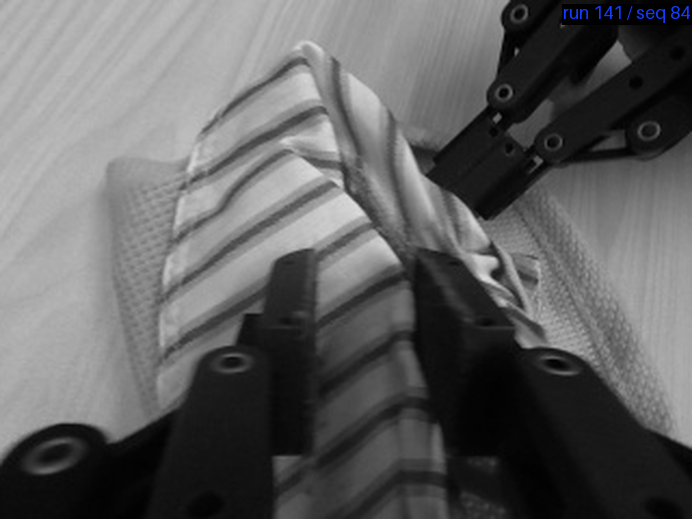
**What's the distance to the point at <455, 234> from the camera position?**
~4.0 inches.

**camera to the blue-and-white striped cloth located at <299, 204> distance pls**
~4.0 inches.

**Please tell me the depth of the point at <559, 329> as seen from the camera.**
~6.5 inches.

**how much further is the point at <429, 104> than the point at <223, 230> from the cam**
~3.3 inches.

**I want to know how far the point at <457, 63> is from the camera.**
~8.1 inches.

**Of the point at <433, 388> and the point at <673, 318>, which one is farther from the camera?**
The point at <673, 318>.

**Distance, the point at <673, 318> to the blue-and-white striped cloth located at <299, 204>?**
~6.1 inches.

